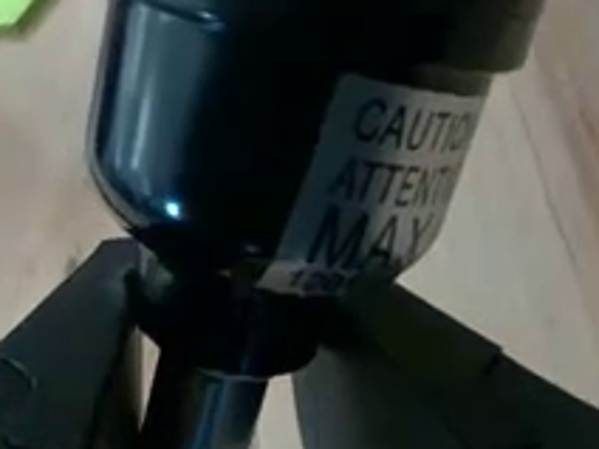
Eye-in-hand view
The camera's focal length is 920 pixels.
[request] Is the spot at pixel (558, 413) farther from the camera than the spot at pixel (69, 15), or is it the other way around?
[reply] the spot at pixel (69, 15)
[request] How far off is the spot at pixel (38, 221) from whoever took this picture? A rough figure will do.
[reply] 36 centimetres
[request] Let me know the depth of the spot at pixel (131, 156). A rough figure will do.
[reply] 8 centimetres
